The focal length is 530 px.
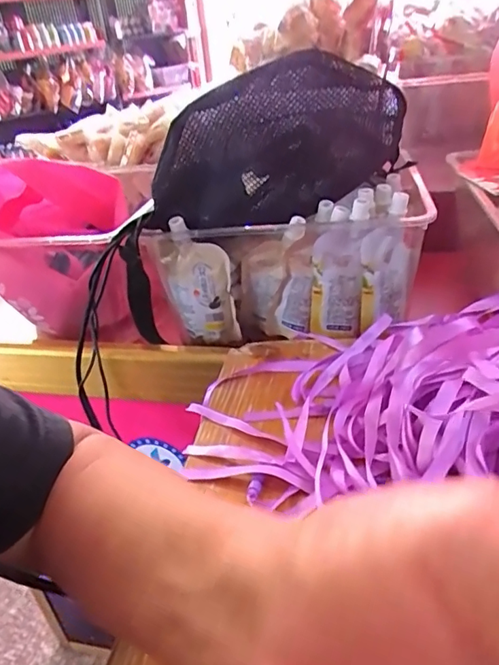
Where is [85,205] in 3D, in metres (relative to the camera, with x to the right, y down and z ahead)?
(-0.205, -0.159, 0.665)

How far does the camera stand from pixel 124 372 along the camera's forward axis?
600 millimetres

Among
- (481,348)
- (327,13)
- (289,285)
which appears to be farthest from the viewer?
(327,13)

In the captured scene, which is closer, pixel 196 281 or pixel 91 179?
pixel 196 281

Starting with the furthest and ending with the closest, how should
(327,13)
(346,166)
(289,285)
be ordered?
1. (327,13)
2. (346,166)
3. (289,285)

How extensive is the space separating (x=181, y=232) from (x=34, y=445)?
30.7cm

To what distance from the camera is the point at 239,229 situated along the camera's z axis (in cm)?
50.6

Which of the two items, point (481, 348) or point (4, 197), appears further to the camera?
point (4, 197)

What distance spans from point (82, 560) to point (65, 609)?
909 millimetres

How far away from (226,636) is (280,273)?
0.442m

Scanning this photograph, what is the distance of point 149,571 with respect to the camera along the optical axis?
186 mm

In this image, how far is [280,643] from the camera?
0.381 feet

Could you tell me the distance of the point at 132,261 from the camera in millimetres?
551

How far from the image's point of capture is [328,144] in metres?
0.583

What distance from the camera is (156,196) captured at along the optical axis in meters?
0.560

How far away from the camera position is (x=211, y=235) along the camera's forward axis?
0.521 metres

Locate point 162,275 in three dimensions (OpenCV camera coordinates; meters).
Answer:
(-0.095, -0.062, 0.579)

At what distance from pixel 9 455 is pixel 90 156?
2.381 feet

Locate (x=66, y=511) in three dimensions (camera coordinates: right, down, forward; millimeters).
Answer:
(-90, 88, 261)

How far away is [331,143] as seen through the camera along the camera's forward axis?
0.578 meters

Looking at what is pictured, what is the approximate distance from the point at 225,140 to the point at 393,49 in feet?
2.238

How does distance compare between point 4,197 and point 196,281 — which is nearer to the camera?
point 196,281

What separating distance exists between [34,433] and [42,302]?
380 millimetres
